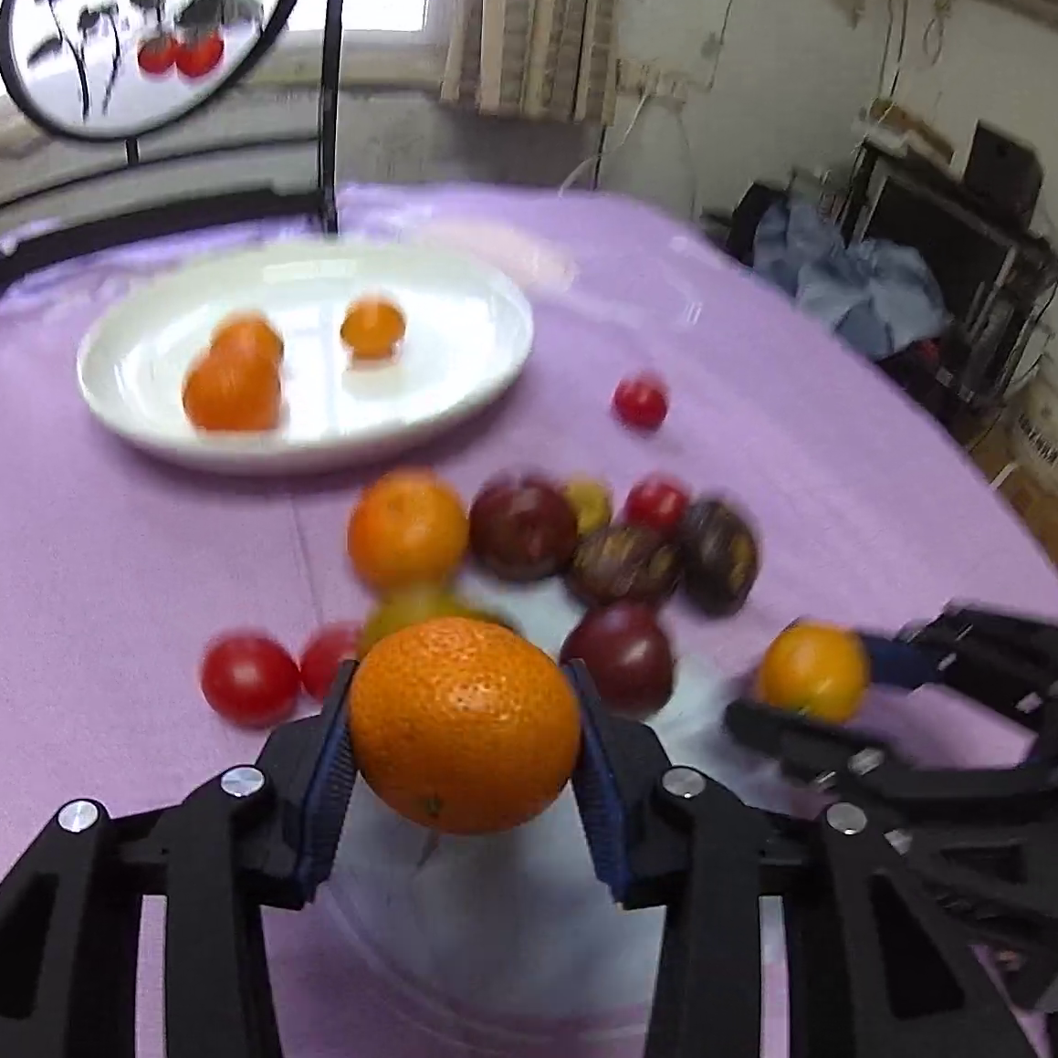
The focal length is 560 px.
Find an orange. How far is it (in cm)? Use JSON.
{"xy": [461, 721], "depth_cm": 8.7}
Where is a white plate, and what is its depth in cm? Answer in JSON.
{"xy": [466, 347], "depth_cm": 31.5}
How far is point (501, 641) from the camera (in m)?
0.10
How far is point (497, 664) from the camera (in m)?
0.09
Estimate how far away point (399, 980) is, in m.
0.12
